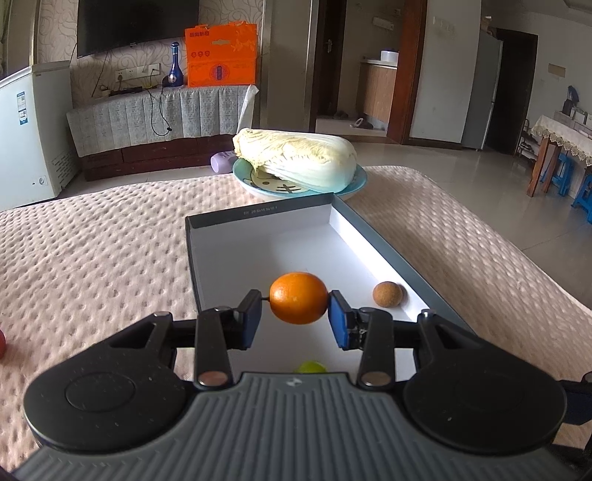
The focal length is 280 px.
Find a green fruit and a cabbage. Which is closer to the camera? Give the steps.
Green fruit: pixel (310, 367), depth ≈ 15.8 cm
Cabbage: pixel (296, 159), depth ≈ 36.9 cm
Depths: 15.8 < 36.9
Answer: green fruit
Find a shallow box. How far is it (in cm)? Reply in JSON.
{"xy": [259, 237], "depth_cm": 29.9}
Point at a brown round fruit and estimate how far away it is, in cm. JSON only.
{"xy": [387, 294], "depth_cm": 22.0}
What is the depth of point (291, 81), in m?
1.806
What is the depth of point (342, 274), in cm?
26.5
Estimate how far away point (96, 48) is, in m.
1.185
